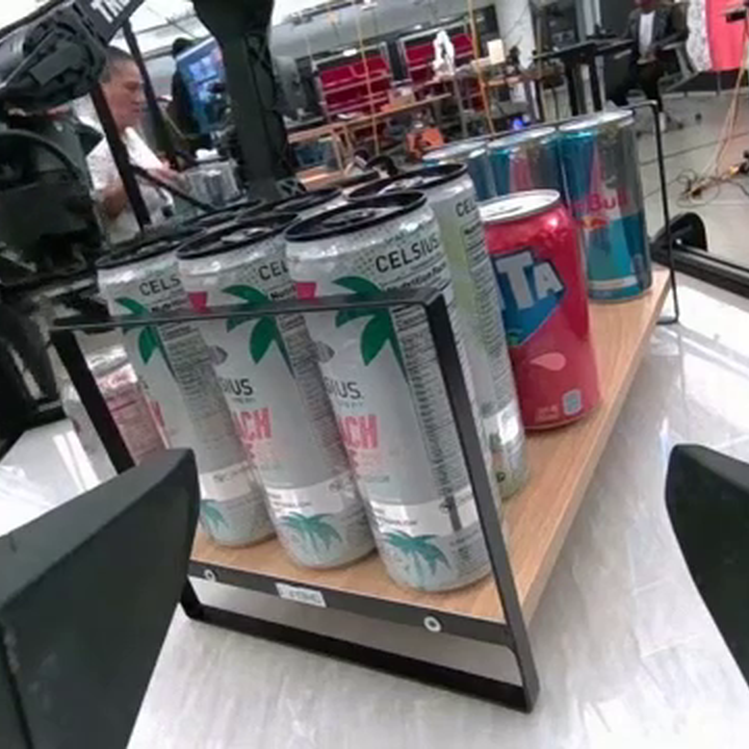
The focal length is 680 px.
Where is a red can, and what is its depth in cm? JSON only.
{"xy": [527, 221], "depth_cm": 33.9}
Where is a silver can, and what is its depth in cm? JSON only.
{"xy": [138, 273], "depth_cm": 29.2}
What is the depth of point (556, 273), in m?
0.34
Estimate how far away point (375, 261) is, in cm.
22.2
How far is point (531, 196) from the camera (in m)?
0.38
